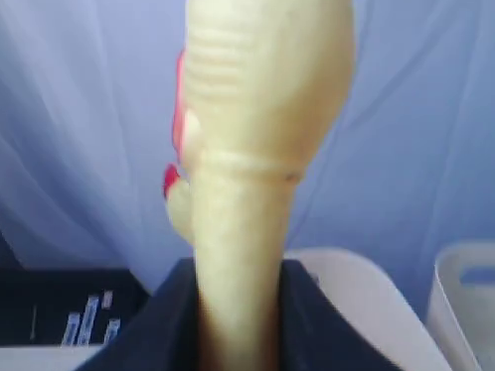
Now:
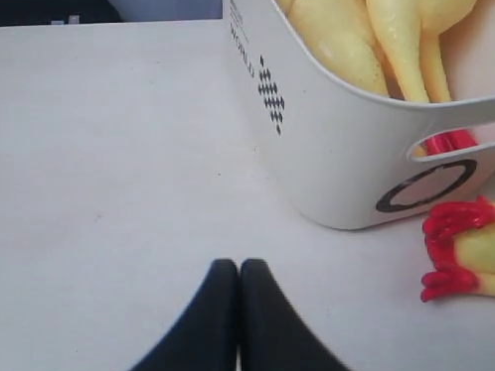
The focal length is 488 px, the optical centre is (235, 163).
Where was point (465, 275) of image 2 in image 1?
out of view
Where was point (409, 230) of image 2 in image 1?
out of view
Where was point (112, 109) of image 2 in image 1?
out of view
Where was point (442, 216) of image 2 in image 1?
out of view
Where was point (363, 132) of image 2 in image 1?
out of view
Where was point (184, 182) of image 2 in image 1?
out of view
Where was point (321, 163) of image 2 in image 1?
out of view
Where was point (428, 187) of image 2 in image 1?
out of view
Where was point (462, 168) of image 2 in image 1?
out of view
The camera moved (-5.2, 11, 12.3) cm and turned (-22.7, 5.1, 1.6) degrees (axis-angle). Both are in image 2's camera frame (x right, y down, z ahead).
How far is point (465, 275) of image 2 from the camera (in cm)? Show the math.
In image 1: out of view, so can't triangulate
Depth ≈ 30.8 cm
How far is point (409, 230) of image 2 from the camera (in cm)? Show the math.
In image 1: out of view, so can't triangulate
Depth ≈ 35.2 cm
